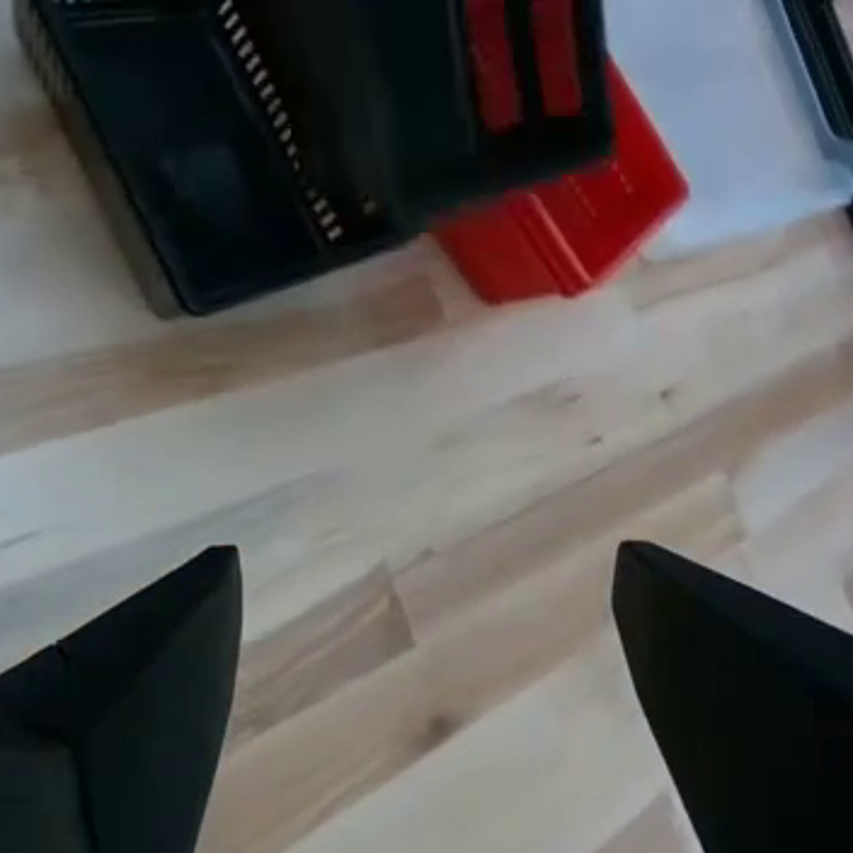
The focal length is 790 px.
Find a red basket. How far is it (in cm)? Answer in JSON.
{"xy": [539, 243], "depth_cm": 35.7}
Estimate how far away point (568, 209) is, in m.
0.443
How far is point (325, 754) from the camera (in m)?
0.318
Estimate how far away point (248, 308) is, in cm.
34.1
